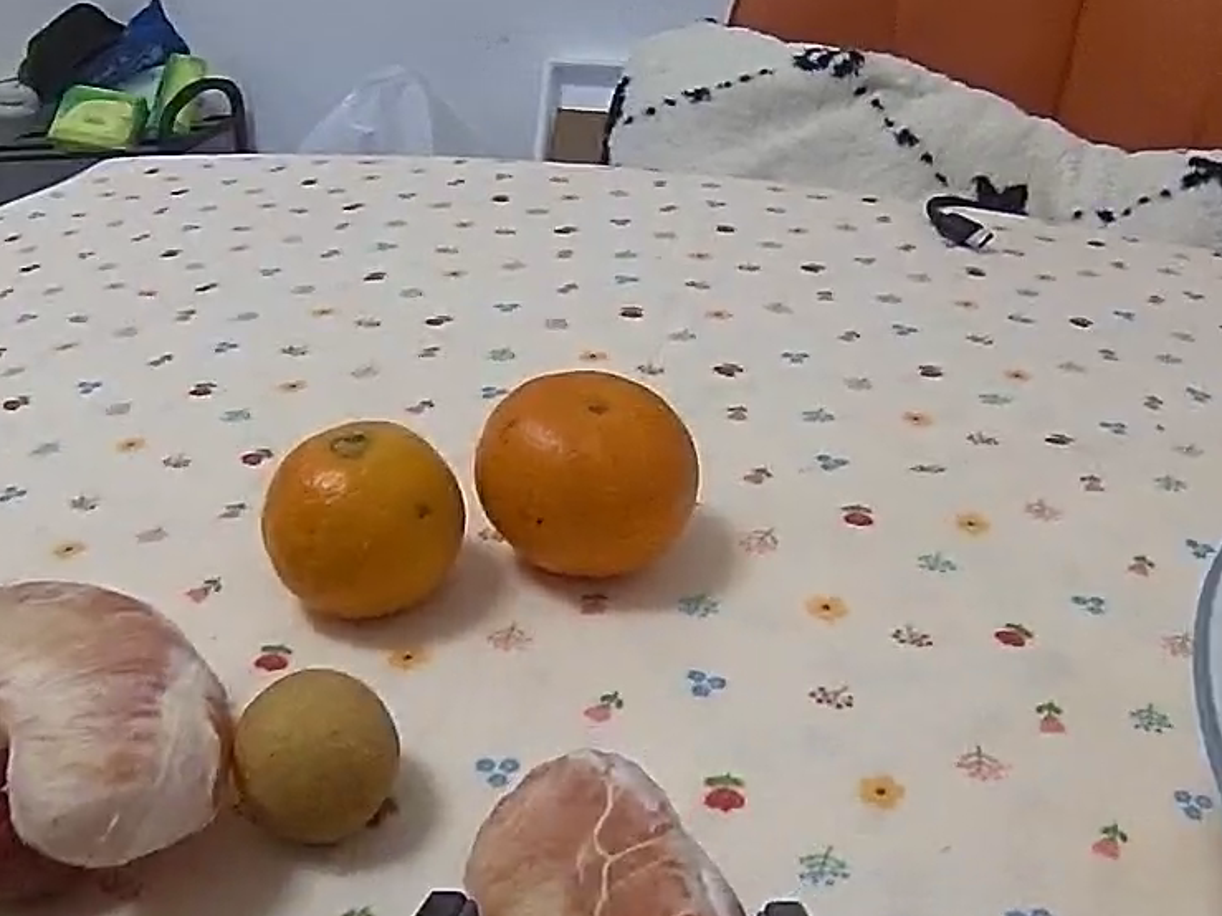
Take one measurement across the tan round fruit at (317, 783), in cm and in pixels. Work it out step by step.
Actual size ≈ 2.8 cm
Endpoints: (317, 668), (317, 847)
Apparent size = 847 − 668 = 179 px
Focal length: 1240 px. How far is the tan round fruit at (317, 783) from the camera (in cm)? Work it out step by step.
Distance = focal length × actual size / apparent size = 1240 × 2.8 / 179 = 19.4 cm
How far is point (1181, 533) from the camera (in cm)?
26.7
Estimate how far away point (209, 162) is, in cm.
51.2
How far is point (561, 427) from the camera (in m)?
0.23
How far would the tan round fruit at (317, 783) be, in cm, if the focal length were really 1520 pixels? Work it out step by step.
Distance = focal length × actual size / apparent size = 1520 × 2.8 / 179 = 23.8 cm
